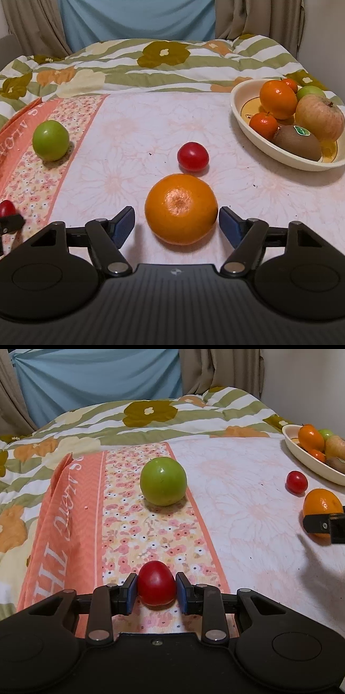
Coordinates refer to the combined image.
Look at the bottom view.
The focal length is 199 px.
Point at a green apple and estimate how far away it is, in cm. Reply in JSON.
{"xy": [163, 480], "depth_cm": 19.4}
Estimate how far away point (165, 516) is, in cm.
21.7
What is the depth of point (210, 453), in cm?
29.4
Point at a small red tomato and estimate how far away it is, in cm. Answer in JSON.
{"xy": [156, 582], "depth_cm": 13.7}
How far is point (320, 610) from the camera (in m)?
0.129
